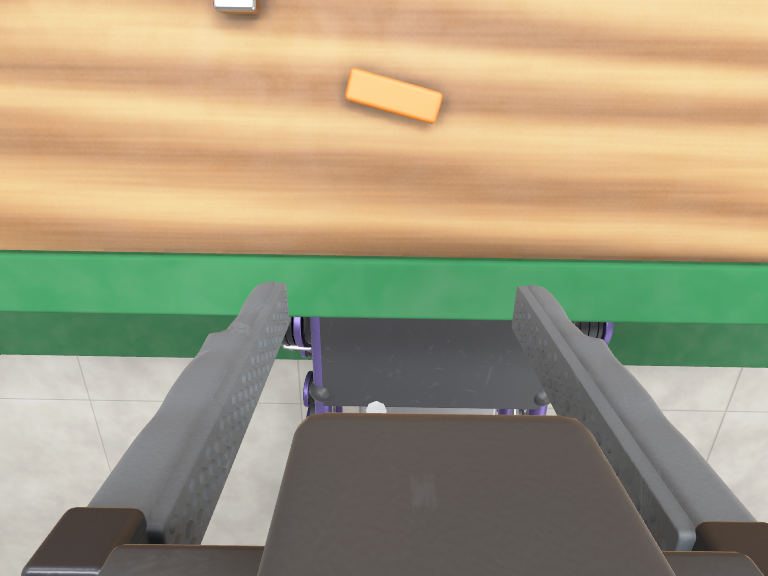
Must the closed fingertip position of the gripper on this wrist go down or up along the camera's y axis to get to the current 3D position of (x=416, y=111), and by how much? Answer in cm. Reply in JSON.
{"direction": "up", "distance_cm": 12.2}

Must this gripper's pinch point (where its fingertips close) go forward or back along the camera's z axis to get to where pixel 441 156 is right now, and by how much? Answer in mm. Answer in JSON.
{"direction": "forward", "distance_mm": 158}

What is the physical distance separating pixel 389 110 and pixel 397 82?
0.02 m

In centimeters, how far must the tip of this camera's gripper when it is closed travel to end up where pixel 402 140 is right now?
18.8

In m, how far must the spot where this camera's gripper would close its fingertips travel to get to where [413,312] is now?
0.20

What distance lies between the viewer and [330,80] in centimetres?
30.8

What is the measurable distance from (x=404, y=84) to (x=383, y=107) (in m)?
0.02

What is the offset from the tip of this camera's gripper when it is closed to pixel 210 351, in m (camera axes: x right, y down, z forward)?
(-0.051, 0.010, -0.048)

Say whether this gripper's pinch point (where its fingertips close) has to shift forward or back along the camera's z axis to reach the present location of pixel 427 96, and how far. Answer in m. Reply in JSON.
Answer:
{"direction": "forward", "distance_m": 0.133}

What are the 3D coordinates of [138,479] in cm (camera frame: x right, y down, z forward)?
(-4.3, 3.3, 8.1)

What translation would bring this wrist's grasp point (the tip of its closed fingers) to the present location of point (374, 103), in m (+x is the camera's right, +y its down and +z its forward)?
(-0.012, -0.126, 0.136)

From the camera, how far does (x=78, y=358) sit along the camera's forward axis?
1.27 meters

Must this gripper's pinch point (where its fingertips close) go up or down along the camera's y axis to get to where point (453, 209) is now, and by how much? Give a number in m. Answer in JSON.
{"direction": "up", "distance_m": 0.064}

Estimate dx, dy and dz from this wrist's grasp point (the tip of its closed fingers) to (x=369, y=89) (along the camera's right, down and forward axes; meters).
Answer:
(-0.016, -0.134, 0.132)

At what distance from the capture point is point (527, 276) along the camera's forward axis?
349mm

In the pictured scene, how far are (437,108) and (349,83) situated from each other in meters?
0.06

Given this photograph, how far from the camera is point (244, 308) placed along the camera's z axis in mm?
146

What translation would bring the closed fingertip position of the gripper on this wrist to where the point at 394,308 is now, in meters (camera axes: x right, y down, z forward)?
(0.002, 0.010, 0.193)

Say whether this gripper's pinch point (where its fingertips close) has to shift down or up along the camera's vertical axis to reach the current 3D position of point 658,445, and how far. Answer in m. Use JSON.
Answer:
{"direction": "down", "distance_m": 0.024}

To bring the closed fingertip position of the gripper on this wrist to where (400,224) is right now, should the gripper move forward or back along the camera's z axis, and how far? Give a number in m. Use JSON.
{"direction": "forward", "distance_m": 0.178}
